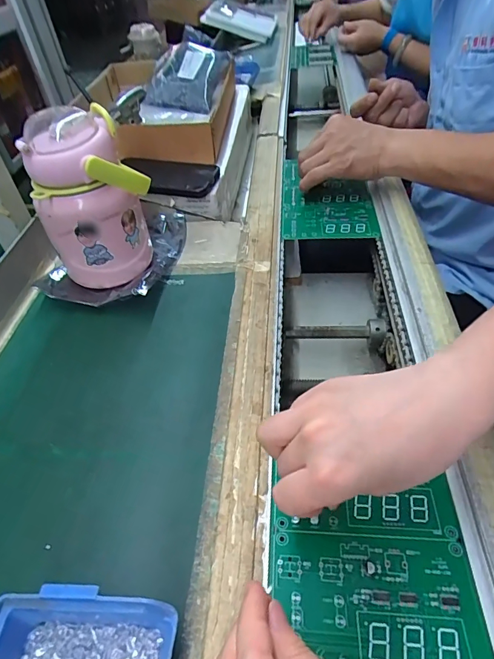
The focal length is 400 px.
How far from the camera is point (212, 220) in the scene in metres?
0.520

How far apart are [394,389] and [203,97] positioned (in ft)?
2.200

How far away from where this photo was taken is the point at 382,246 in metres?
0.489

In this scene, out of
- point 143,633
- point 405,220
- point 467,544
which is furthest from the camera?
point 405,220

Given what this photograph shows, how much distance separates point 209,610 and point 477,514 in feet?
0.603

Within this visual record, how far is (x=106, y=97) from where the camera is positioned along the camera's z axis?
0.775 meters

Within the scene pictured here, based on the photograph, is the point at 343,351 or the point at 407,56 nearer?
the point at 343,351

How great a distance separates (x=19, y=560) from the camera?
26.9 centimetres

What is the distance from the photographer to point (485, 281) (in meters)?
0.626

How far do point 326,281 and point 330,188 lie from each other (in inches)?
5.36

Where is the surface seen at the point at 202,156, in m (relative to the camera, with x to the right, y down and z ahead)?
(-0.062, -0.241, 0.561)

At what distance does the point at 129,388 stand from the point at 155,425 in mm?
48

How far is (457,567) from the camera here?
0.842 ft

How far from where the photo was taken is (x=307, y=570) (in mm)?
261

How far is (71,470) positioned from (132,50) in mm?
1101

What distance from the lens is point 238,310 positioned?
1.367 ft

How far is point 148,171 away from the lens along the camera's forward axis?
0.546 metres

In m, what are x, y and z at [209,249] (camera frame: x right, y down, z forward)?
(-0.046, -0.098, 0.494)

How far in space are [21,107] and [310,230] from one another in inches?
91.81

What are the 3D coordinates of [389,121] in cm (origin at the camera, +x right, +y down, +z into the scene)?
(22.2, -32.3, 62.6)

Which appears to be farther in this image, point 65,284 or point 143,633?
point 65,284

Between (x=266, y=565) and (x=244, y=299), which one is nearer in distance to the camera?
(x=266, y=565)

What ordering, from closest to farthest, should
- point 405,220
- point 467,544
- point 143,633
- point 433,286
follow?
point 143,633
point 467,544
point 433,286
point 405,220
